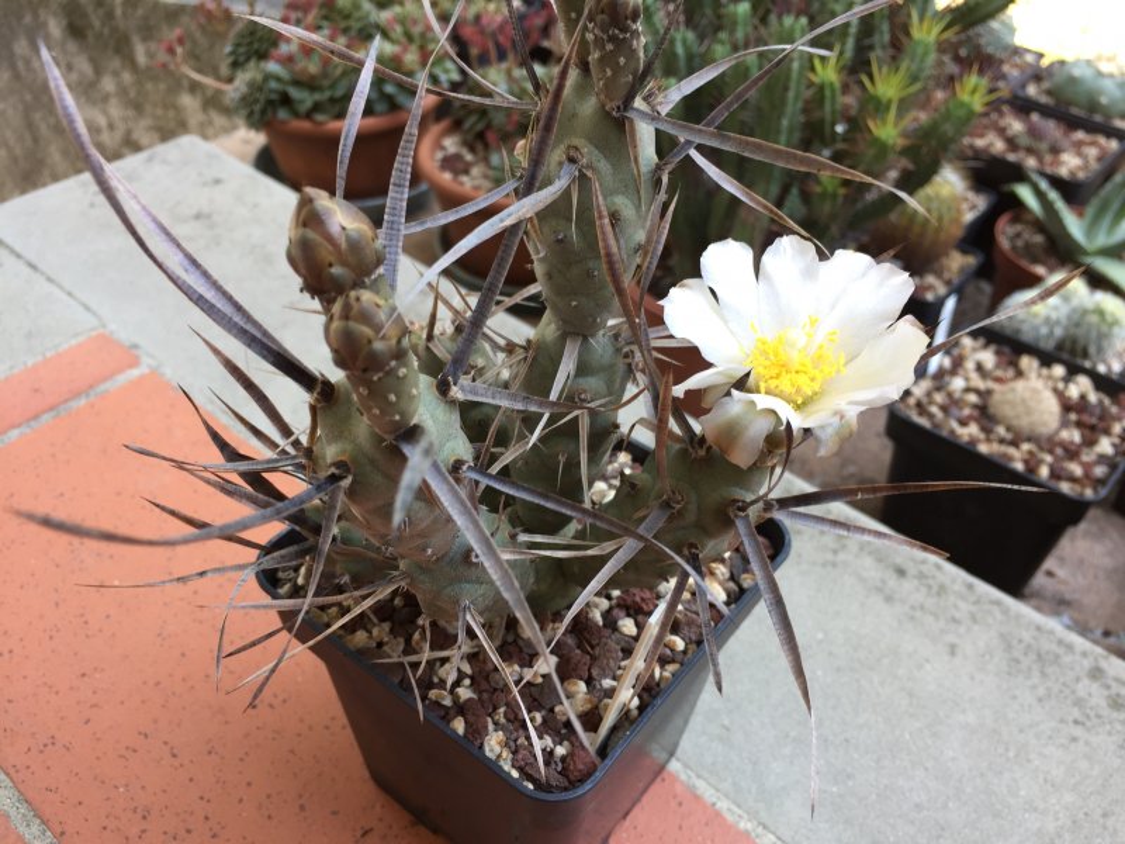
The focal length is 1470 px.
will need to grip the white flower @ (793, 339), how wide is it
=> 49 millimeters
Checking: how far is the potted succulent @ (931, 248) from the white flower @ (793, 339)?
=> 347 millimeters
